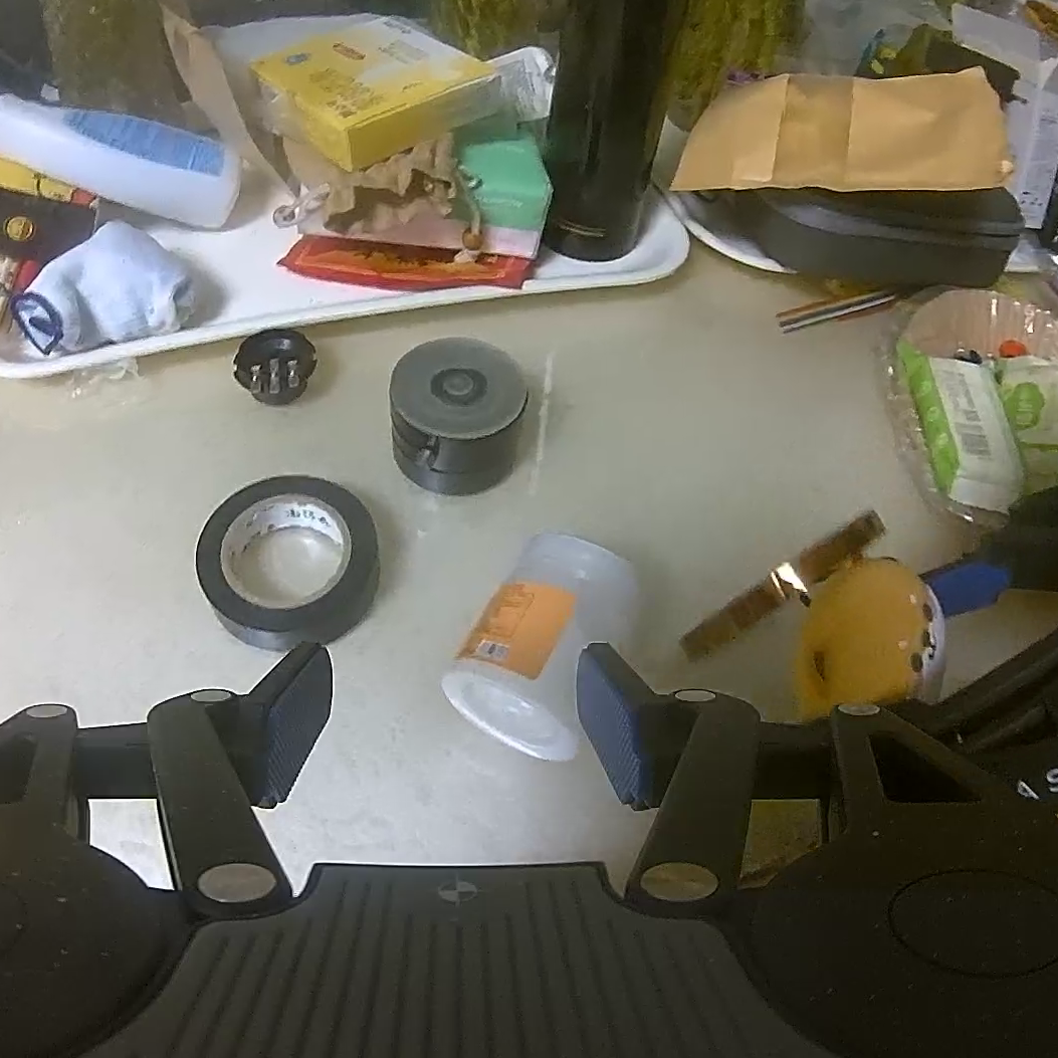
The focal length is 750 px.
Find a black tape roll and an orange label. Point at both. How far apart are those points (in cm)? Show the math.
Black tape roll: at (263, 507), depth ≈ 29.9 cm
Orange label: at (520, 626), depth ≈ 23.1 cm
Difference in the image plane ≈ 10.5 cm
Depth difference = 29.9 − 23.1 = 6.8 cm
Total distance = √(difference in the image plane² + depth difference²) = √(10.5² + 6.8²) = 12.5 cm
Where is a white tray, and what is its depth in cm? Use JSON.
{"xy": [247, 294], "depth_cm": 39.4}
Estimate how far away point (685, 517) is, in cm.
32.5
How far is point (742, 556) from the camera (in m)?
0.314
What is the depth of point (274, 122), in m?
0.363
